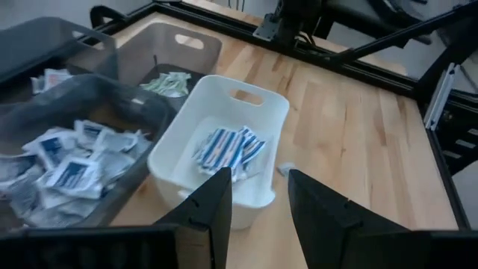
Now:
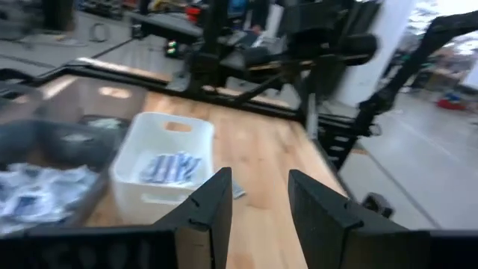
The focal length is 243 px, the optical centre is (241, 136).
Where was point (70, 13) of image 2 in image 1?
out of view
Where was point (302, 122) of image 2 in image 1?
[419, 102]
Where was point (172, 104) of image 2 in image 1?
[254, 57]
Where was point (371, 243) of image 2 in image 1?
on the gripper
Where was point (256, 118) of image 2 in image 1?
[354, 87]
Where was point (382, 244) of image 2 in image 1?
on the gripper
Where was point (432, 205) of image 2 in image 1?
out of view
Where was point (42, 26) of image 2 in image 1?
out of view
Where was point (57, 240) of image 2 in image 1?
on the gripper
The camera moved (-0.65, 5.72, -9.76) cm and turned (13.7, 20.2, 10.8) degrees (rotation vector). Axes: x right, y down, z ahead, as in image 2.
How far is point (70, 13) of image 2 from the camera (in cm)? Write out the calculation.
In image 1: out of view, so can't triangulate
Depth by eye ≈ 334.9 cm
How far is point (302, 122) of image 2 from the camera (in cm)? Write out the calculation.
In image 1: (419, 102)
Lens distortion: small
With the camera's turn undone = (419, 102) rotated by (-13.7, -20.2, -10.8) degrees = (307, 141)
Disparity in y = 141 - 122 = 19 px
Pixels from centre = 141 - 136 = 5 px
Depth = (focal length * move down - pixels from centre * move ahead) / disparity = (243 * 5.72 - 5 * (-9.76)) / 19 = (1389.96 - (-48.8)) / 19 = 1438.76 / 19 = 75.7 cm
